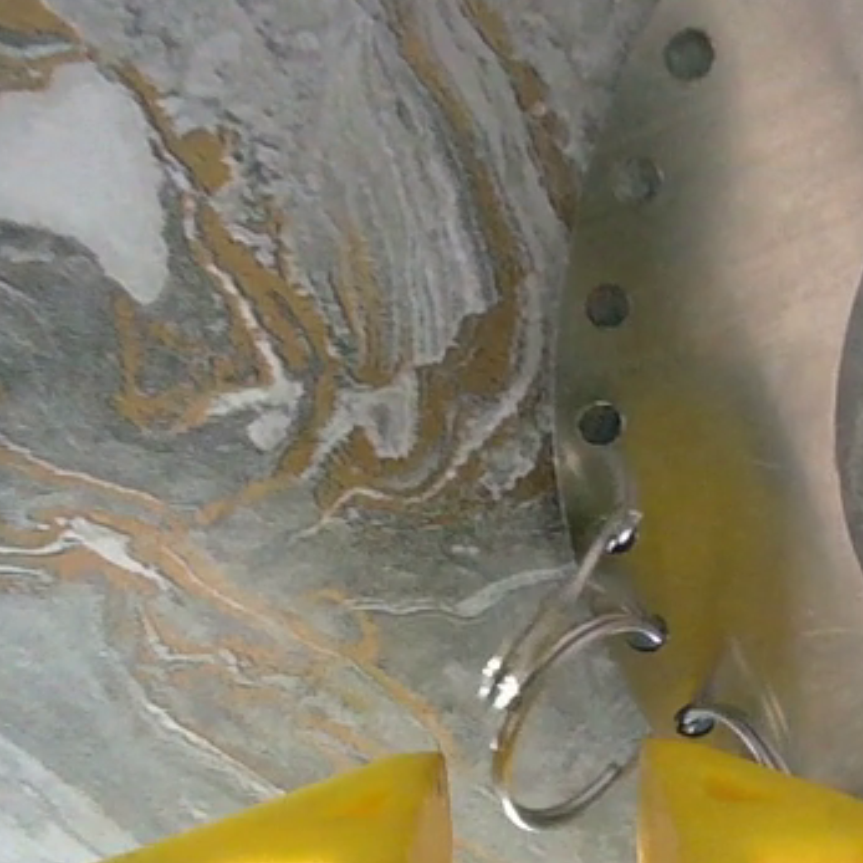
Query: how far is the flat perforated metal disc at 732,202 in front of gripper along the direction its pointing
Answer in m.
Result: About 0.02 metres, forward only.
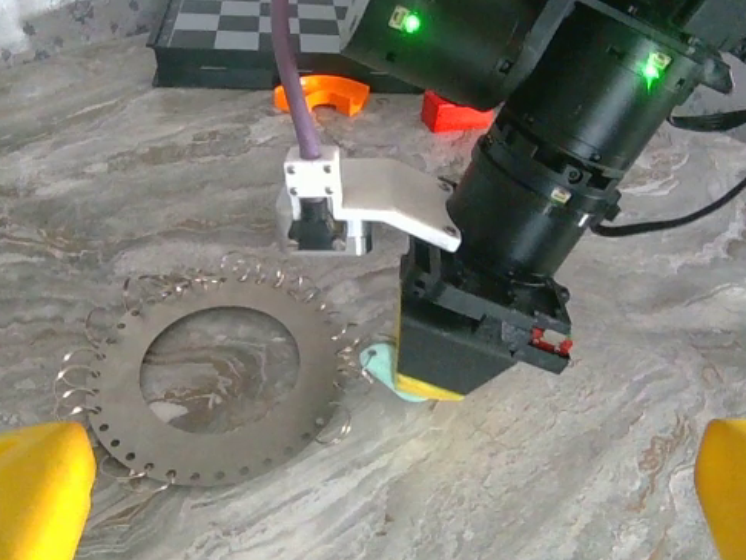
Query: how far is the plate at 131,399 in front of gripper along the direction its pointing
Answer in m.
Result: About 0.17 metres, forward only.
